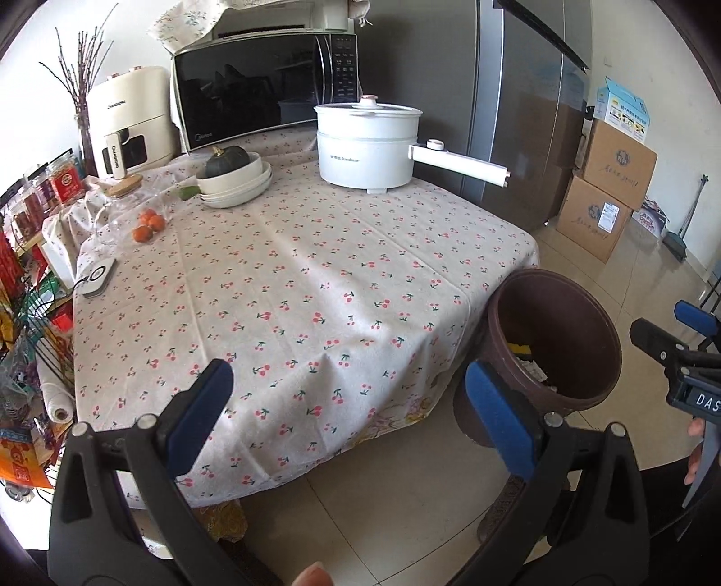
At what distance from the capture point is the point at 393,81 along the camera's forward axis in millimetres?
694

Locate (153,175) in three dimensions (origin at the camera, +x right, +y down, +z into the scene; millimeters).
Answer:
(-474, -264, 515)

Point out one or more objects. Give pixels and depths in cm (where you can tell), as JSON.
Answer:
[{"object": "squash", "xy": [228, 160], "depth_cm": 49.6}, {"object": "air fryer", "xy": [129, 122]}, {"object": "table", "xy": [316, 280], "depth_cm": 36.4}, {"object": "white electric pot", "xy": [365, 144], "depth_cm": 48.7}, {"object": "microwave", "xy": [262, 95], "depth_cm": 51.7}]

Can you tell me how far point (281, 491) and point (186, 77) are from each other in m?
0.86

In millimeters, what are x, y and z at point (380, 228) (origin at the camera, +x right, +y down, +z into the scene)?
(52, -91, 450)

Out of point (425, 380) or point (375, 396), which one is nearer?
point (375, 396)

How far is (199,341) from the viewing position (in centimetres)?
28.9

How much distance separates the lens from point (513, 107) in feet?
1.59

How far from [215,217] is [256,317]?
0.30m

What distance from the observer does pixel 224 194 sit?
1.616 ft

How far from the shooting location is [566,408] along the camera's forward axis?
9.32 inches

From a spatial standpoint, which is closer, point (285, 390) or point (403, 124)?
point (285, 390)

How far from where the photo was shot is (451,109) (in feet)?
1.89

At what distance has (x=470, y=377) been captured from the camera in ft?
0.33

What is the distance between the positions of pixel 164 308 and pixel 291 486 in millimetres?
389

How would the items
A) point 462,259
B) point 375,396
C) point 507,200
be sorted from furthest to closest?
point 507,200 → point 462,259 → point 375,396

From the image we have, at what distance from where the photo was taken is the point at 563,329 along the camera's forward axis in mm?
414

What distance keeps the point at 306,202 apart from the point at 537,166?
2.557 feet
